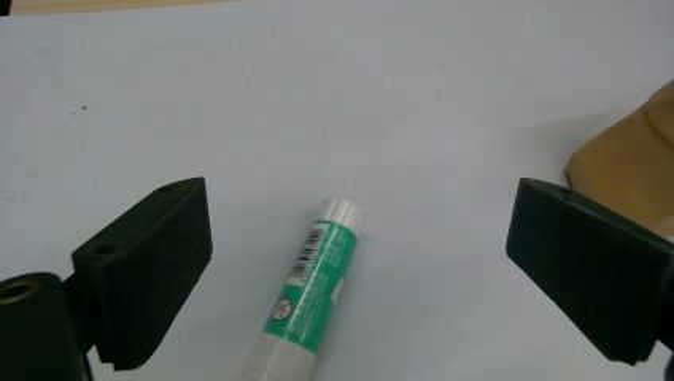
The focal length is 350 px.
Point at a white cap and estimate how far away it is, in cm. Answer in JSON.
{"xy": [337, 210], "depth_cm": 17.0}
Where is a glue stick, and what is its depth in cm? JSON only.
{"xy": [282, 361], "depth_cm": 13.4}
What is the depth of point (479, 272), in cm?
18.7
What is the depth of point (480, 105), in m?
0.255
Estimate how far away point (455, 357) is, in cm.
16.3
